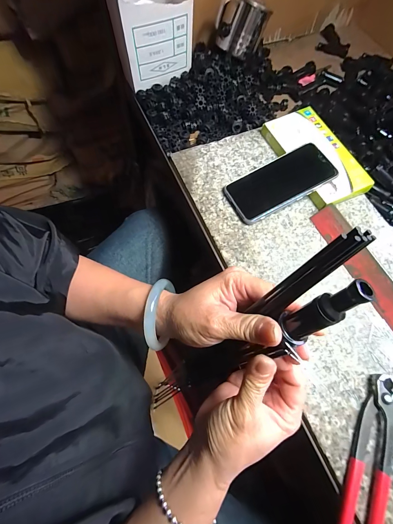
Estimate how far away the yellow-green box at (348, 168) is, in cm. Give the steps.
Opposite edges: (284, 116), (349, 199)
Physical span across the line of sight ≈ 17.2 cm
Span in pixels = sqrt((349 - 284)^2 + (199 - 116)^2) = 105 px
Focal length ≈ 260 px
Distance from the camera = focal length * physical span / span in pixels = 260 * 17.2 / 105 = 42.6 cm
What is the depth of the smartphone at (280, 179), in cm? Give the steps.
Opposite edges: (234, 209), (328, 159)
Physical span across the line of sight ≈ 16.0 cm
Span in pixels = sqrt((328 - 234)^2 + (209 - 159)^2) = 106 px
Distance from the camera = focal length * physical span / span in pixels = 260 * 16.0 / 106 = 39.2 cm
